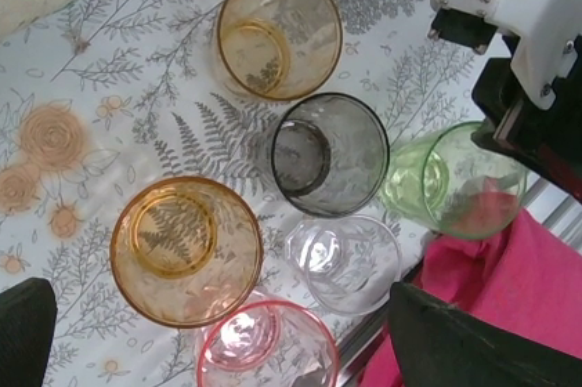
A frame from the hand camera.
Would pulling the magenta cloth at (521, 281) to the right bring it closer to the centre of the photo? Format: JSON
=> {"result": "no"}
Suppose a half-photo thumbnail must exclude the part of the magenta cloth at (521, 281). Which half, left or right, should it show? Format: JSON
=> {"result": "left"}
